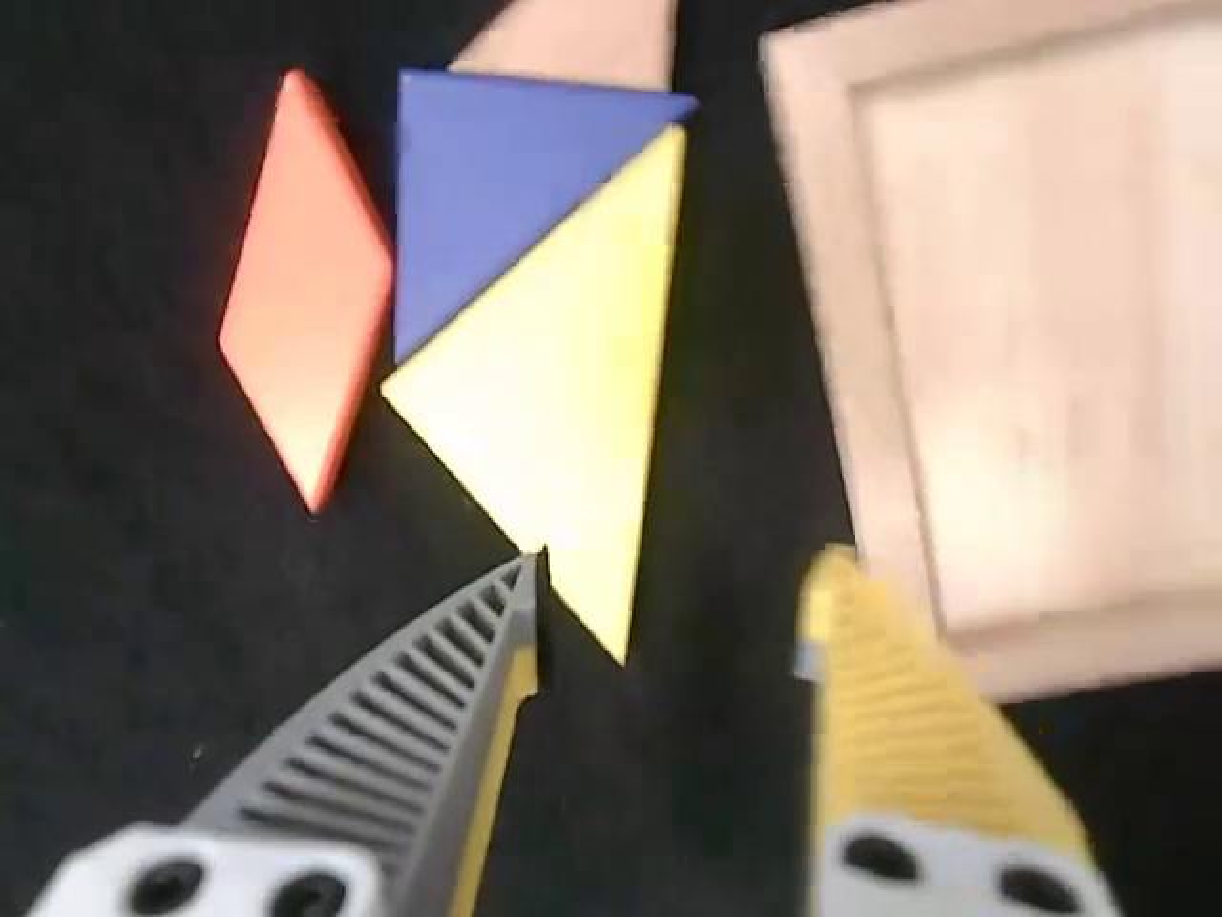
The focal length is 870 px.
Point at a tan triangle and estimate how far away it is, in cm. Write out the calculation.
Pixel: (583, 39)
Edges: (478, 34), (670, 45)
Size in pixels = sqrt((670 - 478)^2 + (45 - 34)^2) = 192 px
True size ≈ 3.0 cm
Distance = focal length * true size / size in pixels = 870 * 3.0 / 192 = 13.6 cm
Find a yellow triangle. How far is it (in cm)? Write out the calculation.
Pixel: (564, 409)
Edges: (400, 366), (656, 395)
Size in pixels = sqrt((656 - 400)^2 + (395 - 366)^2) = 258 px
True size ≈ 4.6 cm
Distance = focal length * true size / size in pixels = 870 * 4.6 / 258 = 15.5 cm
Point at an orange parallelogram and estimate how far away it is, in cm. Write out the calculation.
Pixel: (308, 316)
Edges: (235, 273), (385, 310)
Size in pixels = sqrt((385 - 235)^2 + (310 - 273)^2) = 154 px
True size ≈ 2.6 cm
Distance = focal length * true size / size in pixels = 870 * 2.6 / 154 = 14.7 cm
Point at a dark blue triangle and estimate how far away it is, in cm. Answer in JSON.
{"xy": [487, 191], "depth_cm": 14.3}
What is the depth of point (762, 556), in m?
0.165
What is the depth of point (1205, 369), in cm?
14.9
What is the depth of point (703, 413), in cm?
15.8
